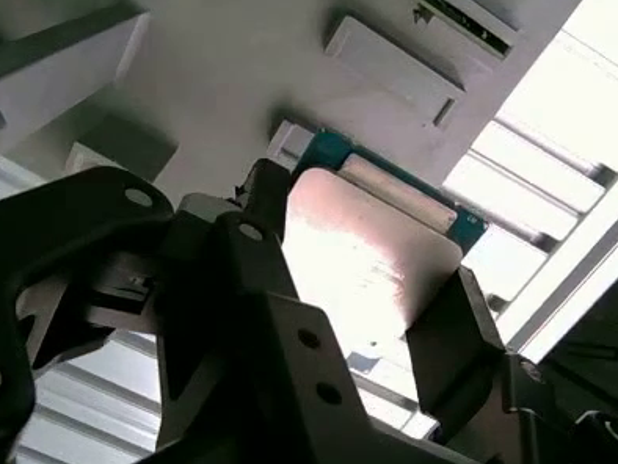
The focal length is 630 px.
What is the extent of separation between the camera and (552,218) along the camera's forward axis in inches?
11.49

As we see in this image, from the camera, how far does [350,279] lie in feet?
0.474

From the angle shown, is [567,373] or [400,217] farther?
[567,373]

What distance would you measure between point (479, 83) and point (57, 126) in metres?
0.183

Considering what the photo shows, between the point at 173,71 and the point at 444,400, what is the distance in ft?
0.629

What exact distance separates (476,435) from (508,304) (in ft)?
0.723

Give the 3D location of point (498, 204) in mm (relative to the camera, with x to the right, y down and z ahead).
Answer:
(88, -12, 291)

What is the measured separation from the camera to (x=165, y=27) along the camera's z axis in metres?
0.259

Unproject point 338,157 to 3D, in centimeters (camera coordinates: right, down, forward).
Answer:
(0.6, -1.6, 13.5)

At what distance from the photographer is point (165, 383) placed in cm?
10.4

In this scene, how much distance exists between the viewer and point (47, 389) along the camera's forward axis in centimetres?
36.1

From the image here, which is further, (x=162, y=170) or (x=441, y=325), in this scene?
(x=162, y=170)

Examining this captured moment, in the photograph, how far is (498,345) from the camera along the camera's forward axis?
0.125 meters

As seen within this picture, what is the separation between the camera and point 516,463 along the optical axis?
0.283 ft

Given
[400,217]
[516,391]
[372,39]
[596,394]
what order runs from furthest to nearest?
[596,394] > [372,39] > [400,217] > [516,391]

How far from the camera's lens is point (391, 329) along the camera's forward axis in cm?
15.2

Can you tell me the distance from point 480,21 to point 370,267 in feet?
0.417

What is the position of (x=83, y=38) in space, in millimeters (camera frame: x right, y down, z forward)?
(-72, -61, 203)

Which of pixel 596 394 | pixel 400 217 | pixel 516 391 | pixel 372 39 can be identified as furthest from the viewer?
pixel 596 394

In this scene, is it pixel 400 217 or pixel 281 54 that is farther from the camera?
pixel 281 54

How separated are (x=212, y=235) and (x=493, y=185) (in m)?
0.204

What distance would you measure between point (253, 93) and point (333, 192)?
0.146m

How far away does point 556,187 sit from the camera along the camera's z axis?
0.285 meters
